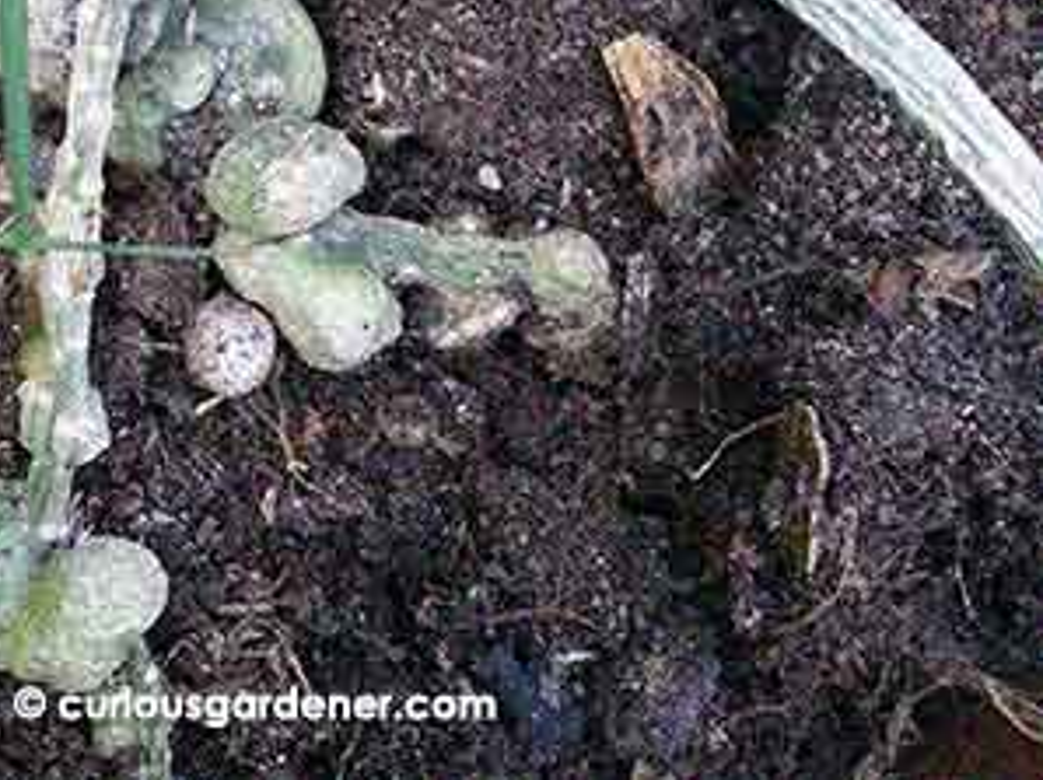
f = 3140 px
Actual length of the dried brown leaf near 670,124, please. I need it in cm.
About 2.8 cm
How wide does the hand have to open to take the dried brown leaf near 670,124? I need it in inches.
About 0.6 in
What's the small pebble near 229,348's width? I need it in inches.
About 0.5 in
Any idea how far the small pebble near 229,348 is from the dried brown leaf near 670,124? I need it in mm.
About 78 mm
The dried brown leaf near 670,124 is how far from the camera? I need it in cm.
About 48.7 cm
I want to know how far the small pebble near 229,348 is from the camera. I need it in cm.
About 47.0 cm
